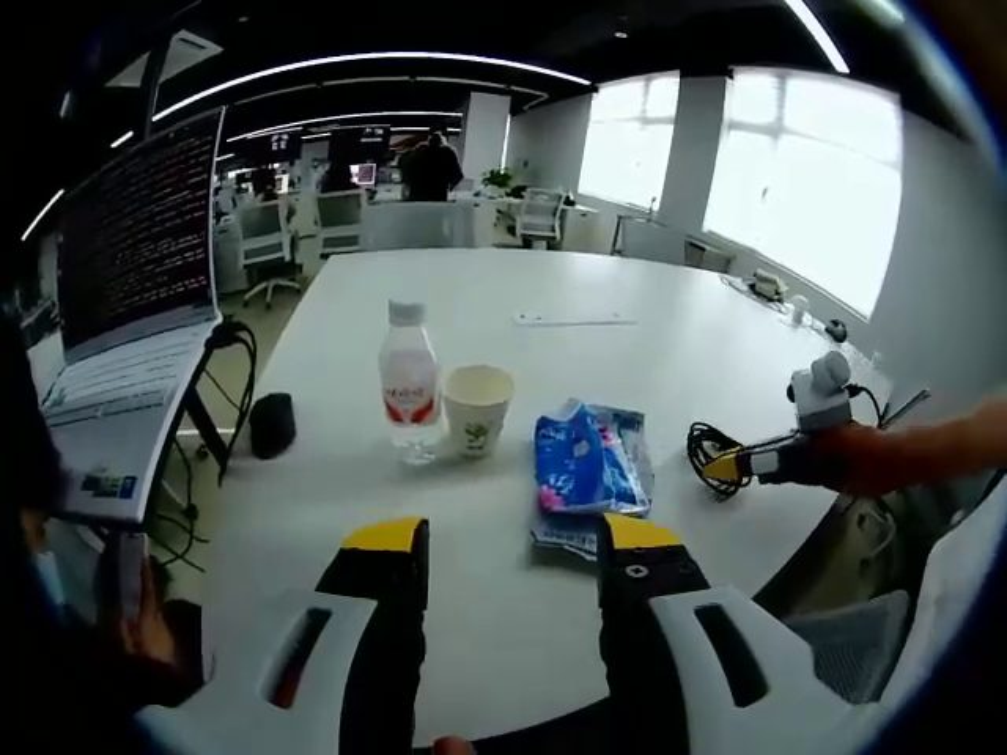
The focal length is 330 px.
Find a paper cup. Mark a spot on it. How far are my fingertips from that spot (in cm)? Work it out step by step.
Where the fingertips would meet: at (506, 503), depth ~ 12.4 cm
Paper cup: at (477, 392), depth ~ 34.1 cm
Forward = object depth - fingertip depth = 34.1 - 12.4 = 21.7 cm
Right of the fingertips ~ -3.4 cm
Down from the fingertips ~ -3.2 cm
Distance = sqrt(forward**2 + right**2 + down**2) = sqrt(21.7**2 + (-3.4)**2 + (-3.2)**2) = 22.2 cm
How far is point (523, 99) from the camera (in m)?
4.720
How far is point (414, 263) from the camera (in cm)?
91.2
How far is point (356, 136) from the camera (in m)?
2.322
